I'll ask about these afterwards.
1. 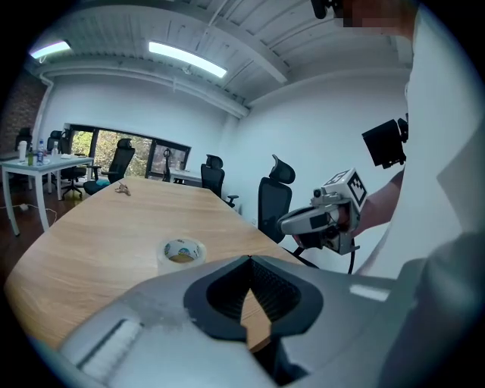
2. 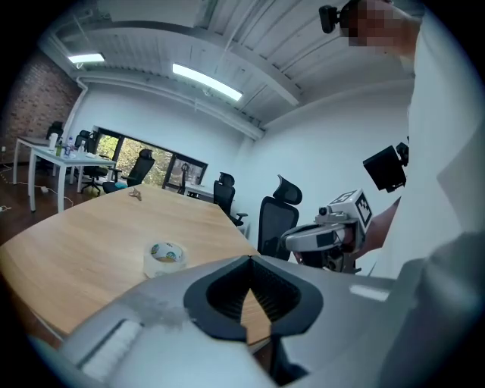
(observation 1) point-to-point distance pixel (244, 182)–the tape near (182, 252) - 1.82 m
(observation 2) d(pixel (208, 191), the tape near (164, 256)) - 1.93 m
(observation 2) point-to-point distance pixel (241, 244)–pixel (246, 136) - 2.86 m
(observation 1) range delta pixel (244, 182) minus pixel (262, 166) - 0.31 m
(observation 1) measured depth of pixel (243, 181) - 2.02 m
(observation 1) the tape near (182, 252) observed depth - 0.22 m
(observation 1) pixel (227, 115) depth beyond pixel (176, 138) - 0.33 m
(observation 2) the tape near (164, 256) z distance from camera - 0.22 m
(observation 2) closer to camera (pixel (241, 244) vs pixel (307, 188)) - pixel (241, 244)
